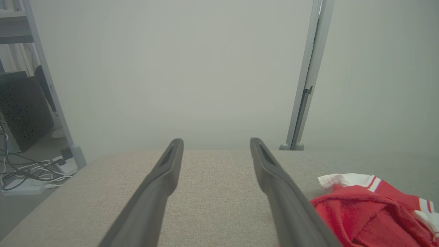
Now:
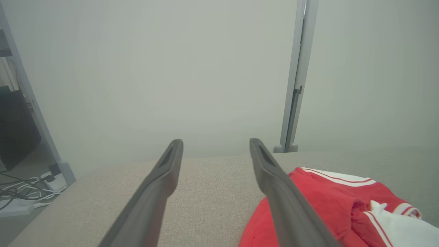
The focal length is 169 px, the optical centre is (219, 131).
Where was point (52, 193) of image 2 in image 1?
[63, 176]
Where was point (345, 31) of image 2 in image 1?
[360, 33]
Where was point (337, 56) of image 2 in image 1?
[350, 58]
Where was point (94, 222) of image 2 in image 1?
[107, 200]
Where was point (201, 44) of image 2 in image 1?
[214, 39]
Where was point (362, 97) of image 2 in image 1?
[373, 102]
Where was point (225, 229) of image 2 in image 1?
[229, 214]
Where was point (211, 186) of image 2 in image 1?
[217, 176]
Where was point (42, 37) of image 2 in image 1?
[63, 25]
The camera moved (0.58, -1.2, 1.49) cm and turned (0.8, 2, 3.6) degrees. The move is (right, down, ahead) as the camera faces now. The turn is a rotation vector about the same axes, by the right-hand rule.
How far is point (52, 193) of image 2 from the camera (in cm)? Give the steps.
Match in image 1: (63, 176)
Lens distortion: too large to triangulate
Depth ≈ 83.2 cm
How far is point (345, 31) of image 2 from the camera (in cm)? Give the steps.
Match in image 1: (360, 33)
Lens distortion: too large to triangulate
Depth ≈ 59.5 cm
